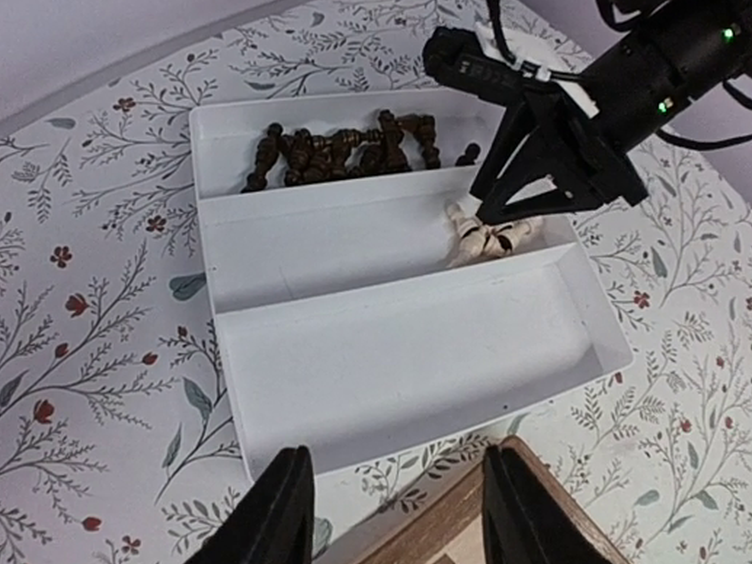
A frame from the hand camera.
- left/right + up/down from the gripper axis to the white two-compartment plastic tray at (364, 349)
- 2.2 centimetres left and 12.2 centimetres down.
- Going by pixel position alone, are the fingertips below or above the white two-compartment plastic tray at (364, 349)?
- Below.
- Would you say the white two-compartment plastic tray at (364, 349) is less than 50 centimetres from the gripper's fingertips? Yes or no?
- Yes.
